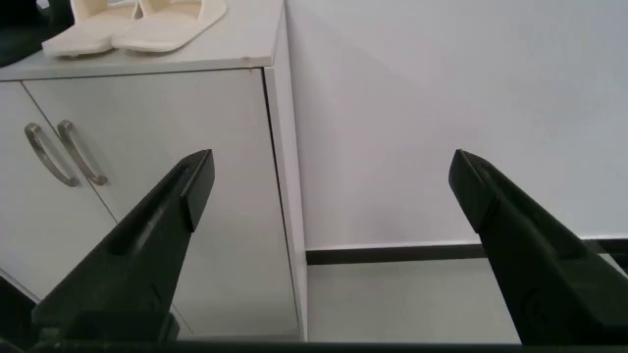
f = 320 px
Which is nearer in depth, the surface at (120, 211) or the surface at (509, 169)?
the surface at (120, 211)
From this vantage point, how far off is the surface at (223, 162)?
48.4 centimetres
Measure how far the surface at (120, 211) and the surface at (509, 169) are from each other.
93.3 centimetres
